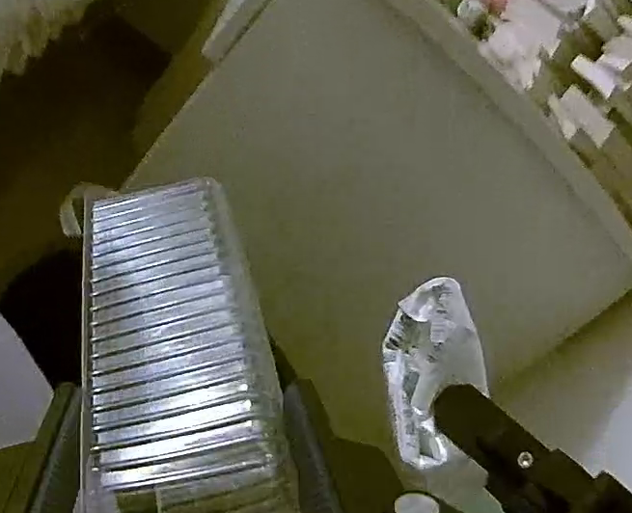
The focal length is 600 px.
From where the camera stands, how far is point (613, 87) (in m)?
0.57

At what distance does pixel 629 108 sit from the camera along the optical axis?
573 mm

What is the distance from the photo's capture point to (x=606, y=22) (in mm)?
663

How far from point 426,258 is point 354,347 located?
0.16m

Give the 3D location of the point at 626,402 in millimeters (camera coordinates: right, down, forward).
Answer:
(386, 171, 637)

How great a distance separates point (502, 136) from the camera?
57.1cm

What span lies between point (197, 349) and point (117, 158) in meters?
1.27

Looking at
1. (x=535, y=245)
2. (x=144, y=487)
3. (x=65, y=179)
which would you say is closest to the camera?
(x=144, y=487)

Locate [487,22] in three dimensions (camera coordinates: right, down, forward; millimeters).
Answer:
(312, -395, 942)

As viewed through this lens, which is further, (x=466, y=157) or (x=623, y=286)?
(x=623, y=286)

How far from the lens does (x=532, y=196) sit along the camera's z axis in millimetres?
610

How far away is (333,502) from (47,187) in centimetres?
114.7

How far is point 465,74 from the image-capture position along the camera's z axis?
53.4 centimetres

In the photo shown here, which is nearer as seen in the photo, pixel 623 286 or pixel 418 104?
pixel 418 104

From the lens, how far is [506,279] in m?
0.68

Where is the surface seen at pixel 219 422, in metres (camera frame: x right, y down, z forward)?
(-0.018, 0.033, 0.112)

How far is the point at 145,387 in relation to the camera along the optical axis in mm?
118

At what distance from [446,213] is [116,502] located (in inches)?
22.07

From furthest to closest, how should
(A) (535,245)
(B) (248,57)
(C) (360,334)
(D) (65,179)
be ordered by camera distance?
(D) (65,179) > (C) (360,334) > (A) (535,245) > (B) (248,57)

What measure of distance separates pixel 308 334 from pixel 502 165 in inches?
12.30

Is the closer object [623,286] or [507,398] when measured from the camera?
[623,286]

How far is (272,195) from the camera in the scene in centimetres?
61.6

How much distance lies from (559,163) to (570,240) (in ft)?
0.35
